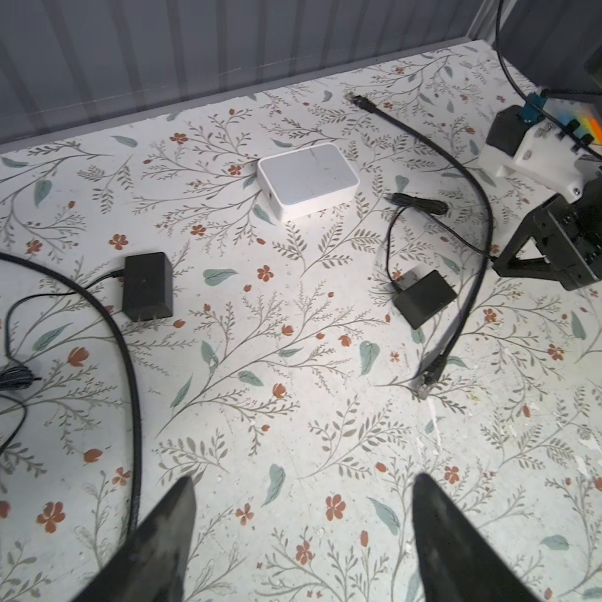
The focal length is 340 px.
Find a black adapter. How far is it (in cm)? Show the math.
Location: (147, 272)
Edge pixels: (146, 254), (147, 319)
Size in the image = √((147 - 146)² + (319 - 254)²) = 65 px
Physical size ≈ 5.4 cm
Distance from the camera = focal length × physical size / size in the image = 340 × 5.4 / 65 = 28.2 cm
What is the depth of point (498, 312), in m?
0.368
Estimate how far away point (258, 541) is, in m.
0.243
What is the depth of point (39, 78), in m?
0.352
